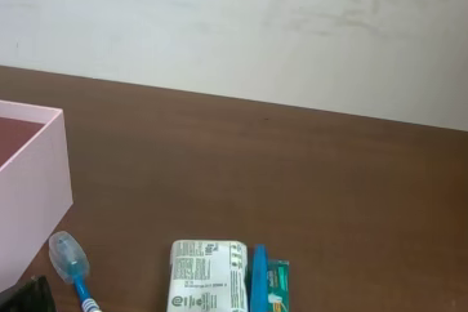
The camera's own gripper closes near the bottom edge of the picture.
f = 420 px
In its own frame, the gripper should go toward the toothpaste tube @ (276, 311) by 0.5 inches right and 5.6 inches down.
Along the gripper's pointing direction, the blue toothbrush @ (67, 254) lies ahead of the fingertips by 6.3 inches.
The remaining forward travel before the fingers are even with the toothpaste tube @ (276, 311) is 5.2 inches.
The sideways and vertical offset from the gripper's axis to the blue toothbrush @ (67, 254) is 5.2 inches left and 4.7 inches down.
